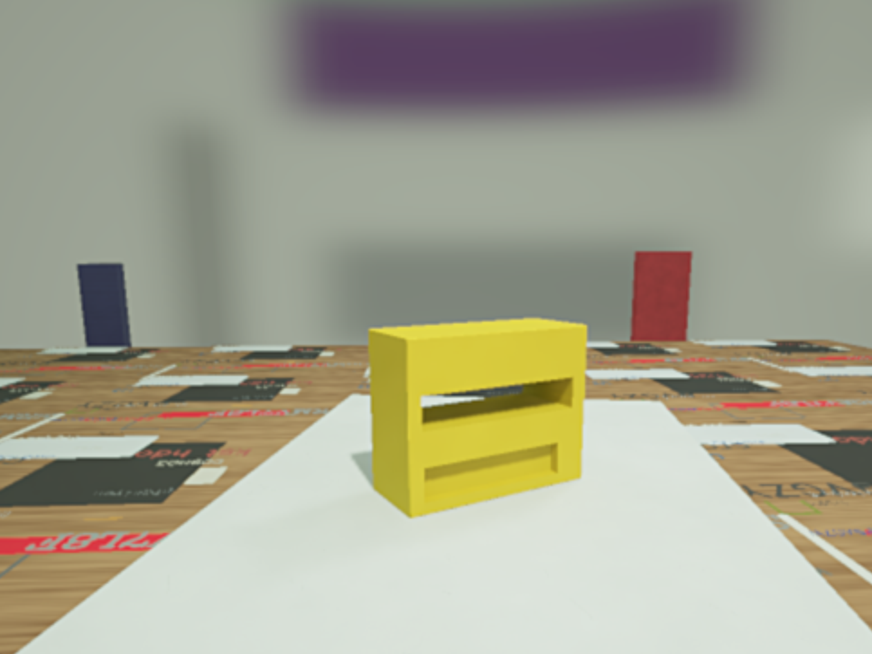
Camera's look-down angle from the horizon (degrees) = 6
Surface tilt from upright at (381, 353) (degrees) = 0
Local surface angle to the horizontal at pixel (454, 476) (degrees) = 90
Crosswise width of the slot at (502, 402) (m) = 0.018
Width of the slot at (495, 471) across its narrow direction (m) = 0.018
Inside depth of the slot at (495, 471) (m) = 0.007
